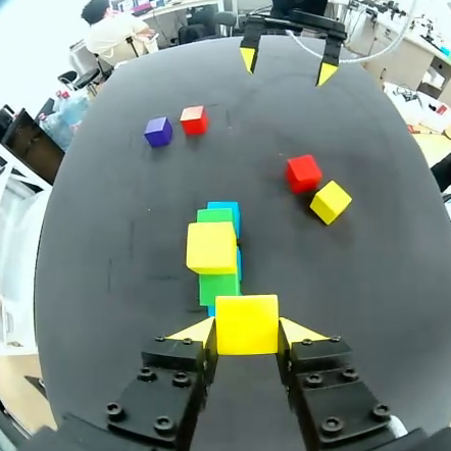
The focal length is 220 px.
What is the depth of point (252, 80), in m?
0.323
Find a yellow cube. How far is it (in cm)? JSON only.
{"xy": [247, 318], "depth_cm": 9.9}
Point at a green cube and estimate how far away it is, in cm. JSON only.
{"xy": [223, 285], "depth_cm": 16.0}
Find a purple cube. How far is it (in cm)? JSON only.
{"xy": [158, 133], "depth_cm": 25.7}
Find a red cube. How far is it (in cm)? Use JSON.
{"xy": [194, 121], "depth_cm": 26.1}
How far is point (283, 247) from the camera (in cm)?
23.0
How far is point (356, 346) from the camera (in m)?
0.193
